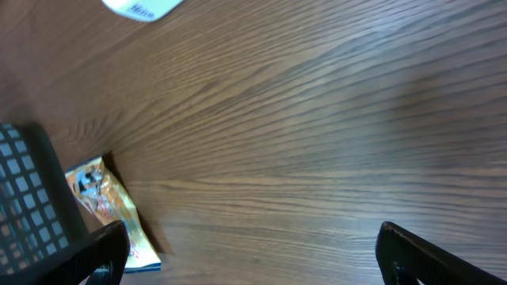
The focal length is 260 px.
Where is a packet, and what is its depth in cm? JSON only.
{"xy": [111, 210], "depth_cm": 43.4}
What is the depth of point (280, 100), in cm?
26.7
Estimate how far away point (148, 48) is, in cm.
33.6
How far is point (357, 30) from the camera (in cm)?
21.6
